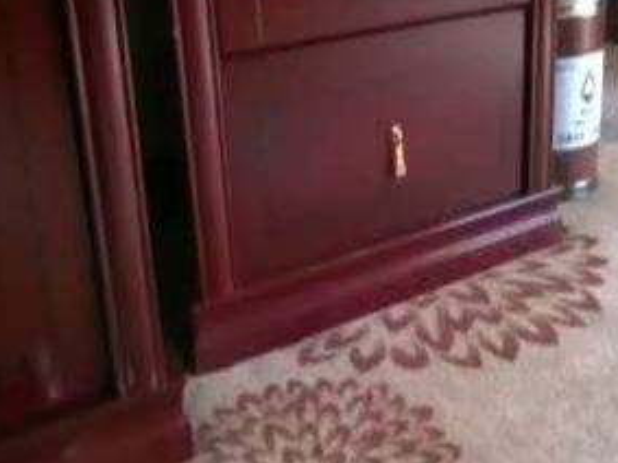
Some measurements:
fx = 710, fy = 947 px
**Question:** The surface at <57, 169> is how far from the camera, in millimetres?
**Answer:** Approx. 638 mm

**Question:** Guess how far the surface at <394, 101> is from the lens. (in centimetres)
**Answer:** Approx. 92.5 cm

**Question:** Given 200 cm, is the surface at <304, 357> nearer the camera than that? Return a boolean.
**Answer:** True

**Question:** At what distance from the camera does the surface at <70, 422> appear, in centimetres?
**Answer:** Approx. 66.6 cm

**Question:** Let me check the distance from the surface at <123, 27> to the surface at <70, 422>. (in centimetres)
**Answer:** Approx. 27.5 cm

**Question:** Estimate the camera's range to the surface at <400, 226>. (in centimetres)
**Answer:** Approx. 97.0 cm

